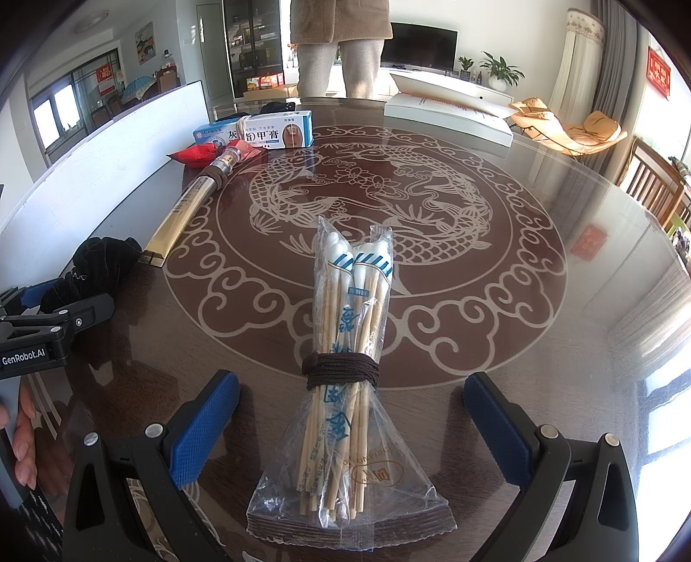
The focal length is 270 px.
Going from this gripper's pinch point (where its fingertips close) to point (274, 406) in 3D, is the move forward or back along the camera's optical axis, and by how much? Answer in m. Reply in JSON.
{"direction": "back", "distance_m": 0.022}

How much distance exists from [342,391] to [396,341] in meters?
0.048

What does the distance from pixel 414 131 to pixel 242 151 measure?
0.226m

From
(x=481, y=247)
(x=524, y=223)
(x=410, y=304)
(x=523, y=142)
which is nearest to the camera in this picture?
(x=410, y=304)

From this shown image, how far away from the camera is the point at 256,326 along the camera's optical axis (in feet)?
0.429

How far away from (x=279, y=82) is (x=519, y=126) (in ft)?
8.427

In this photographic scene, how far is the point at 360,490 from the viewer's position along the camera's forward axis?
6.5 centimetres

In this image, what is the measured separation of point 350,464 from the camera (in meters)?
0.070

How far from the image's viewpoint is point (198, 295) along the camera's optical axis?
0.143 m

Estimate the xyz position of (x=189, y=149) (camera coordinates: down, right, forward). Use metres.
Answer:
(-0.163, -0.179, 0.226)

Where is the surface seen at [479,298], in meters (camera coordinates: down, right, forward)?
(0.002, 0.075, 0.141)

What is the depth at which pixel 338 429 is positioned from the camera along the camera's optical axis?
79mm

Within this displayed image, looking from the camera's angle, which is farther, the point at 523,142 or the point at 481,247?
the point at 523,142

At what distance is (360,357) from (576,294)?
173 mm

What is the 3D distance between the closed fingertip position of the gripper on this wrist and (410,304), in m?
0.046

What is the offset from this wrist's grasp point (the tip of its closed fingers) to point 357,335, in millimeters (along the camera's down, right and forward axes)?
(-22, 2, -31)

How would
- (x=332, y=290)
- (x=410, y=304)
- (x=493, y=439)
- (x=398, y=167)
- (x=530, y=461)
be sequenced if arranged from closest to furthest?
(x=530, y=461) < (x=493, y=439) < (x=332, y=290) < (x=410, y=304) < (x=398, y=167)

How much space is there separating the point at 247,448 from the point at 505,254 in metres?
0.193

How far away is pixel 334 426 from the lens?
0.080 m

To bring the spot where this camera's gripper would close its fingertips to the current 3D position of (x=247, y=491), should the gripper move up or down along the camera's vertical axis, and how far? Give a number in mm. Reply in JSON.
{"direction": "down", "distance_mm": 45}

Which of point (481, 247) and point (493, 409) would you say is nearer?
point (493, 409)

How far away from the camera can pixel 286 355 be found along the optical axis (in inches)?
4.80

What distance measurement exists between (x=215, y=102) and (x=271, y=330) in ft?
14.454

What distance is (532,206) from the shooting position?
0.677 ft

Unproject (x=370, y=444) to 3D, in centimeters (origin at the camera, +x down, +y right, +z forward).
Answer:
(4.9, 0.7, 7.8)

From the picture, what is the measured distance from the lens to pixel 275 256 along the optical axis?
160 millimetres

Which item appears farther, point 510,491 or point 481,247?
point 481,247
